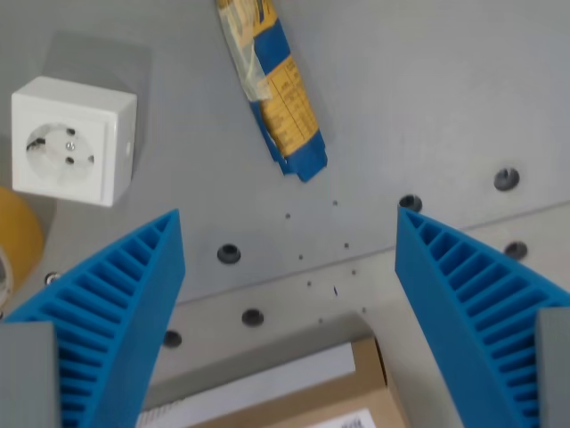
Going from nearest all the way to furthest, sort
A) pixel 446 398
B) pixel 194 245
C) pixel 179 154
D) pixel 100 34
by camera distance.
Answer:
1. pixel 100 34
2. pixel 179 154
3. pixel 194 245
4. pixel 446 398

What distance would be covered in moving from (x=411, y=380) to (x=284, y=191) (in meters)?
0.208

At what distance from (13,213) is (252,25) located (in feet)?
0.691

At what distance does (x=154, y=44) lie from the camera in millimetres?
348

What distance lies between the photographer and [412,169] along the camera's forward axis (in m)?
0.387

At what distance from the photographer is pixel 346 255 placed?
415 millimetres

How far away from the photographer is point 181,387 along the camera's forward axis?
46.8cm

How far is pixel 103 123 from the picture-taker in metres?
0.320

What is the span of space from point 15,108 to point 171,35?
0.340 ft

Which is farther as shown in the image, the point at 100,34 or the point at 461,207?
the point at 461,207

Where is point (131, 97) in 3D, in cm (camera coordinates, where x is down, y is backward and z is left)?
(-8.0, -35.4, 10.2)

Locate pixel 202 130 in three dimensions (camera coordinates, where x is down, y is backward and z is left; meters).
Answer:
(-0.062, -0.372, 0.059)

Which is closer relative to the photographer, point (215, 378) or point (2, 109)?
point (2, 109)

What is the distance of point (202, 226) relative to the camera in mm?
403

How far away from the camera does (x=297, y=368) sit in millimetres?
442

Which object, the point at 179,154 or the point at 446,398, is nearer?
the point at 179,154

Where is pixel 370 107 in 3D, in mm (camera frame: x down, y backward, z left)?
(-76, -367, -56)

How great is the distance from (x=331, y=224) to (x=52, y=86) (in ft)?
0.688

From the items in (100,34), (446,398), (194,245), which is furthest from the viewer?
(446,398)

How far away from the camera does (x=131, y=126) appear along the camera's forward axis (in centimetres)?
35.9

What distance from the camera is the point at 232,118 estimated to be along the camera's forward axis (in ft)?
1.209

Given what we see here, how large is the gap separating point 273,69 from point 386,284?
0.636 feet

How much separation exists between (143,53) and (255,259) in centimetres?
16.7
